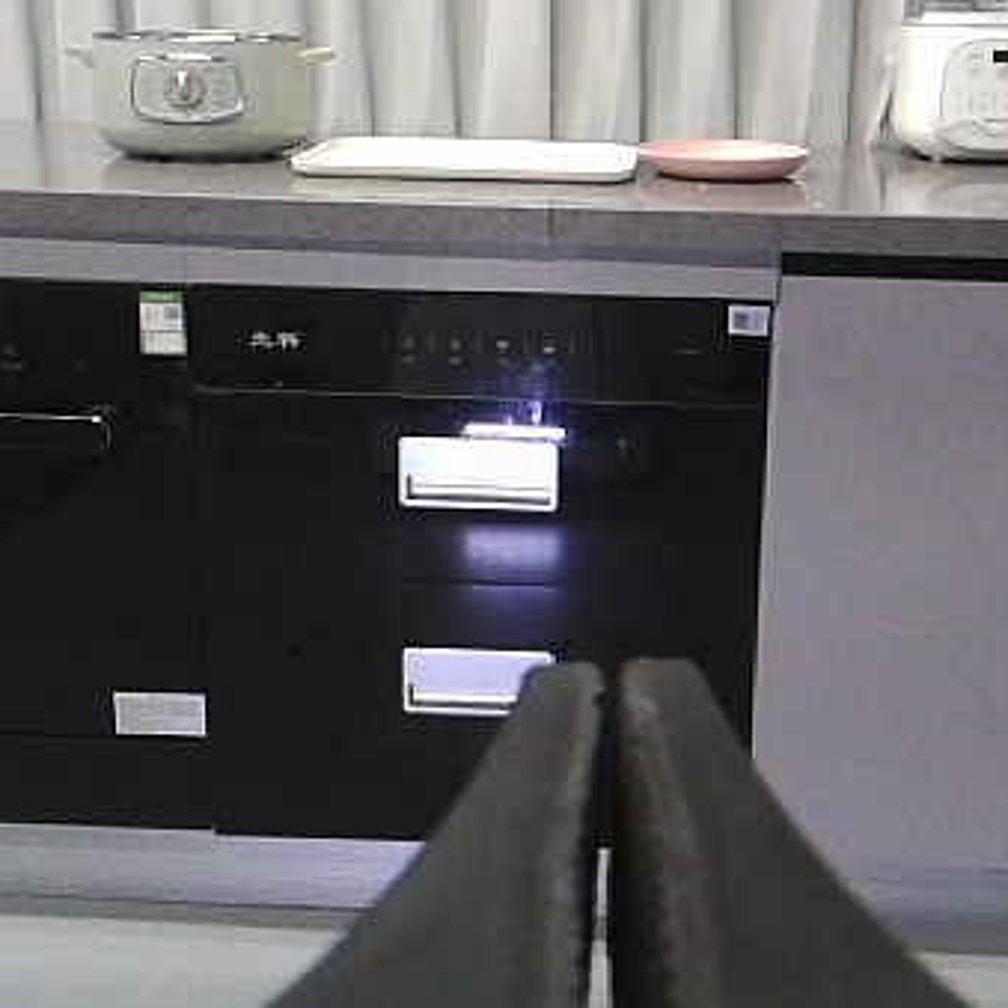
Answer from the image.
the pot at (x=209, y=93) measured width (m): 0.137
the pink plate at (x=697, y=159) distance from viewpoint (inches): 64.0
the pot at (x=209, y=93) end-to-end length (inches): 9.3
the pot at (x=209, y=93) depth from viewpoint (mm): 1643
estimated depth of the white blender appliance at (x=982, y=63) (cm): 179.3
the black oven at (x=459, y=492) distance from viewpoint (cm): 154.1
